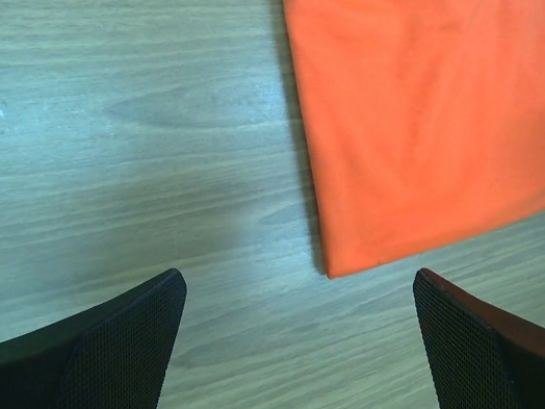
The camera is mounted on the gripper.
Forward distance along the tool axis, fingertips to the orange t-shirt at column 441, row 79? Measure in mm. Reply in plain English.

Still 157 mm.

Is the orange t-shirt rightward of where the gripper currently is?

Yes

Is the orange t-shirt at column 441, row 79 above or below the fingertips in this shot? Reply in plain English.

In the shot, the orange t-shirt at column 441, row 79 is above the fingertips.

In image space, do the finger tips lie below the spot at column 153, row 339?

No.

